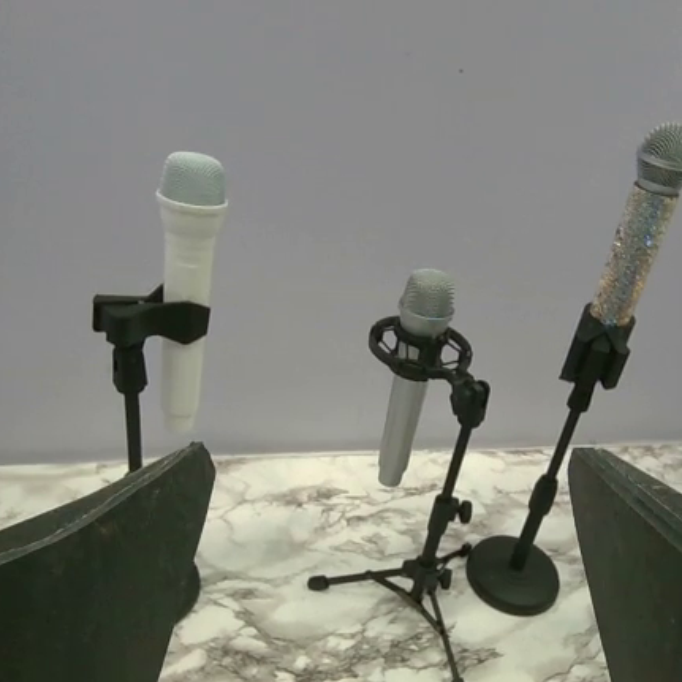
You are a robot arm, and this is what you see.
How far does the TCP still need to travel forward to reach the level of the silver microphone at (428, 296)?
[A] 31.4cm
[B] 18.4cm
[A]
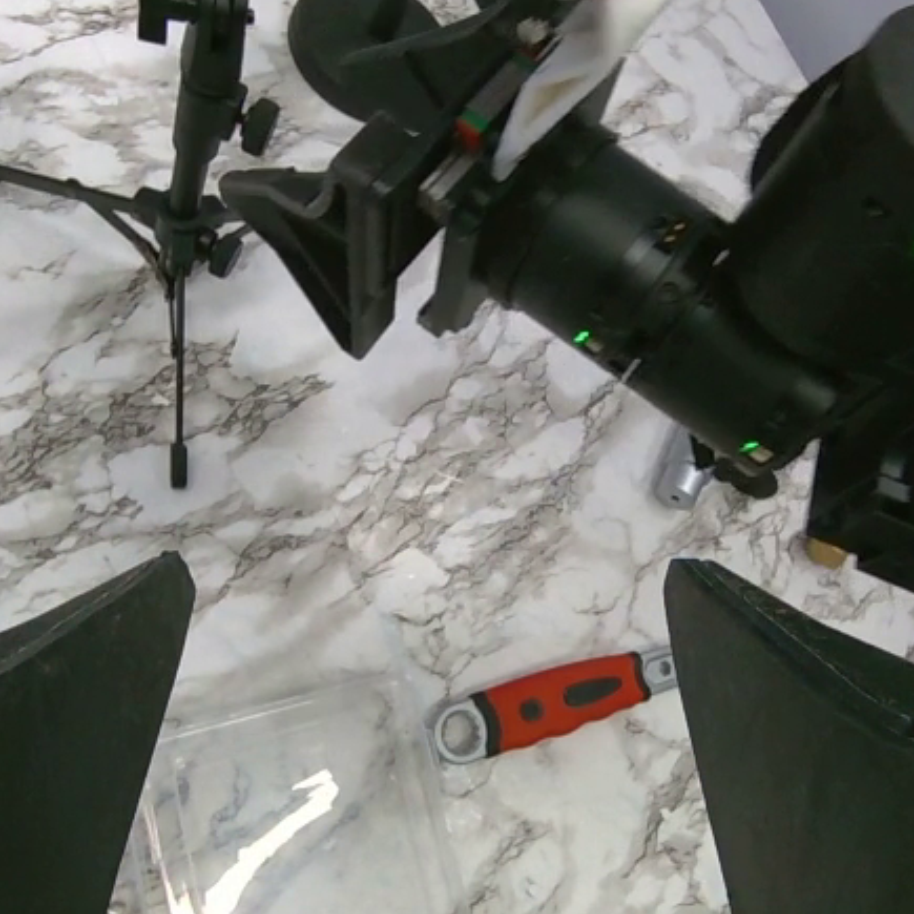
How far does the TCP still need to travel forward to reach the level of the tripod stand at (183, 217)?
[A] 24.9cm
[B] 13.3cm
[A]
